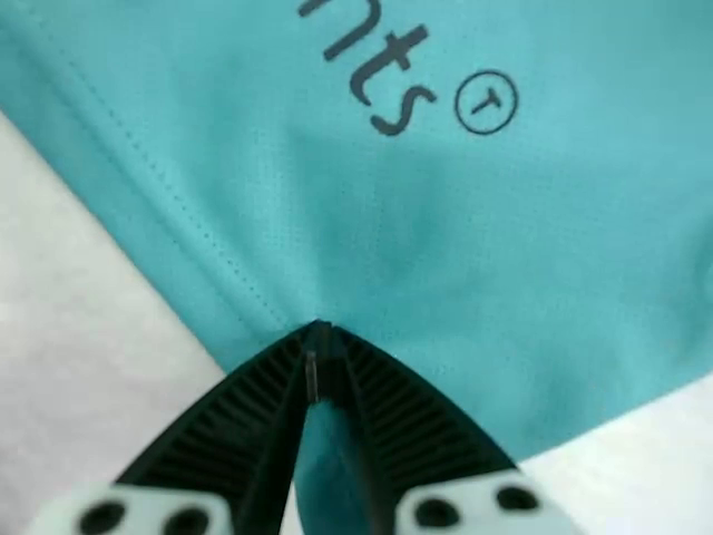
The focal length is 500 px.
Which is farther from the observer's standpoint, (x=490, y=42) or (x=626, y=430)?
(x=626, y=430)

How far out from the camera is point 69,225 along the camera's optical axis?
0.12 m

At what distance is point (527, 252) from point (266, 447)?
2.82 inches

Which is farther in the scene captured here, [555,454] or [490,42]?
[555,454]

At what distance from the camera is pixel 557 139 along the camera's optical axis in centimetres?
11.0

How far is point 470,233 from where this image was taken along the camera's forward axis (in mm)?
116

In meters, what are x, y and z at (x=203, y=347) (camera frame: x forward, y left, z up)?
(0.129, 0.039, -0.020)

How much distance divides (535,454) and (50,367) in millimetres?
128

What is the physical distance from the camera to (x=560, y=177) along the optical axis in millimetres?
112

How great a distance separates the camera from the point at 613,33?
0.10 meters

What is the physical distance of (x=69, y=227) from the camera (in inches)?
4.75

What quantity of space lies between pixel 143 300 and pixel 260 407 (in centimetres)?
4.9

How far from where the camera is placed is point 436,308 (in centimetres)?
12.2

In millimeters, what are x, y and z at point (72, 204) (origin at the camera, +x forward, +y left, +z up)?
(119, 67, 15)

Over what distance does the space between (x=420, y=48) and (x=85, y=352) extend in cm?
11.1

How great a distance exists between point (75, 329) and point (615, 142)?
0.447ft

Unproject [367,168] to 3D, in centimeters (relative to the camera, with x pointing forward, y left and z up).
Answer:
(11.4, -0.2, 2.2)

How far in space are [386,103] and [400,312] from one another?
0.160ft

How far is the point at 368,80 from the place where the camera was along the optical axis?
109 millimetres

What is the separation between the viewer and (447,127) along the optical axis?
0.11 m

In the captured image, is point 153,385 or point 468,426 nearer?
point 468,426
